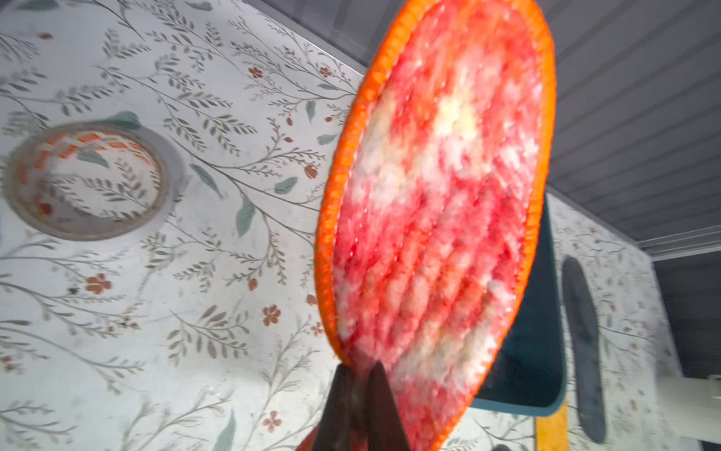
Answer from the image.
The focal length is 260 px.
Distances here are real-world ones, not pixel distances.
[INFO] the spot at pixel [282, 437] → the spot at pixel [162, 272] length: 0.160 m.
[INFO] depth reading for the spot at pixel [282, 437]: 0.213 m.
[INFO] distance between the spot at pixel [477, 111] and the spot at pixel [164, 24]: 0.346 m.
